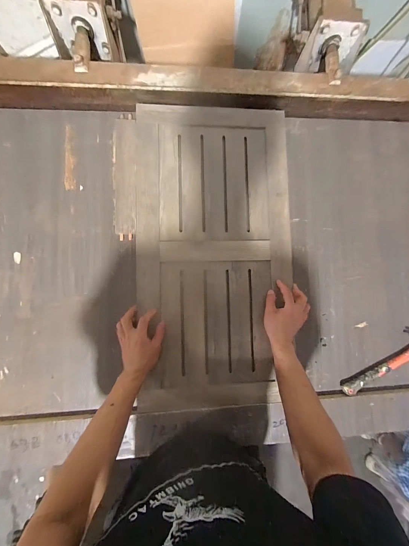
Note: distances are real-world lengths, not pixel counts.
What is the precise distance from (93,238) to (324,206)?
62.7 centimetres

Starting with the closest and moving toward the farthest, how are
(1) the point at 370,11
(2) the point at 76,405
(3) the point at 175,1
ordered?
(2) the point at 76,405
(3) the point at 175,1
(1) the point at 370,11

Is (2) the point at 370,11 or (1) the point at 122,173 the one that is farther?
(2) the point at 370,11

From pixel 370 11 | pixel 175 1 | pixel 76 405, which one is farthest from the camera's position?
pixel 370 11

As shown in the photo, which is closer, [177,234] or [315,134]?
[177,234]

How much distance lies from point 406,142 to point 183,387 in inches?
36.95

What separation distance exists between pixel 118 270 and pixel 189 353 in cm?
27.0

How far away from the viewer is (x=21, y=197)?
0.535 metres

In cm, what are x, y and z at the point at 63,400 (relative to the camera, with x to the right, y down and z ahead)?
(-33.0, 29.7, 52.4)

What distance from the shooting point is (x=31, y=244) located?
0.537 metres

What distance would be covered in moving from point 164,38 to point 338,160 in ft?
2.156

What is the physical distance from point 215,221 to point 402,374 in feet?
2.080

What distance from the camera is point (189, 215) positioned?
21.90 inches

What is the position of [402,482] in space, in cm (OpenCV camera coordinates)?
(94.1, 99.5, 104.0)

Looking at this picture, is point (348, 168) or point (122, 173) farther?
point (348, 168)

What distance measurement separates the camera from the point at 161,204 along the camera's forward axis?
0.546 metres

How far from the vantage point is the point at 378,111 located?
23.70 inches

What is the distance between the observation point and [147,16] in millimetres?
625

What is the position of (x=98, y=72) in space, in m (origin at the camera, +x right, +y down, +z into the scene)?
(-0.275, -0.522, 0.558)

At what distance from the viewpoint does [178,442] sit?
503 mm

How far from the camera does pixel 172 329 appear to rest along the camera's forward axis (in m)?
0.540

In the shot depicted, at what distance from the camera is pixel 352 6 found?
0.544 metres

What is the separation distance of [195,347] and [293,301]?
0.865ft
